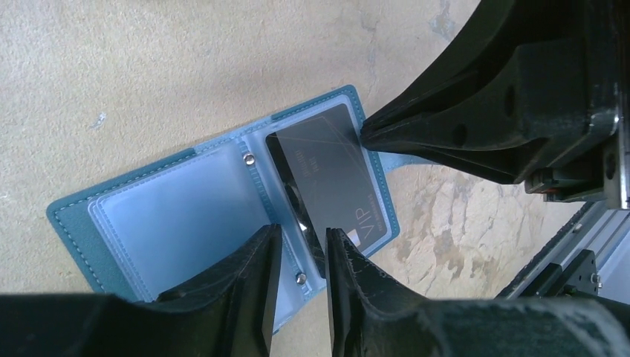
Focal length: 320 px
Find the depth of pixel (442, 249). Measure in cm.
25.3
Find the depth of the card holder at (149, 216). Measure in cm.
12.9
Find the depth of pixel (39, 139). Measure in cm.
11.7
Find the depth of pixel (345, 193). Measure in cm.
18.5
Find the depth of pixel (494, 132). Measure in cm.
9.1
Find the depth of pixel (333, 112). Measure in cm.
18.0
